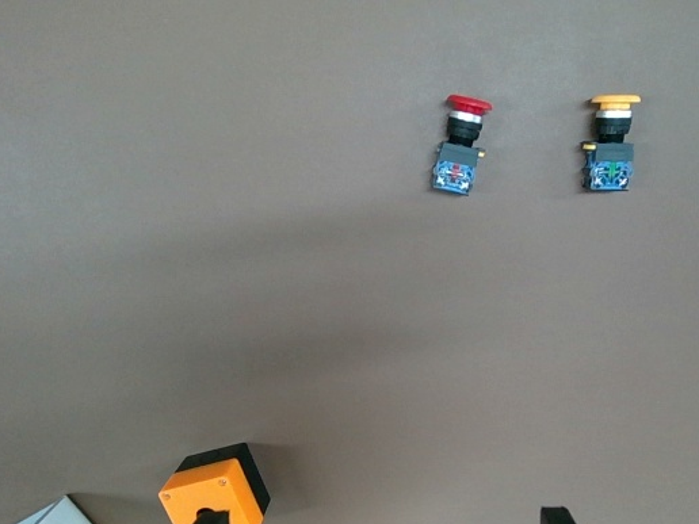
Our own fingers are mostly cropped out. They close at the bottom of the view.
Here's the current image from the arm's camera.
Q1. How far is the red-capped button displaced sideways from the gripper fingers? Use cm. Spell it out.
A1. right five centimetres

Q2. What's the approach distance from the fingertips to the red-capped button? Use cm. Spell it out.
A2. twenty-nine centimetres

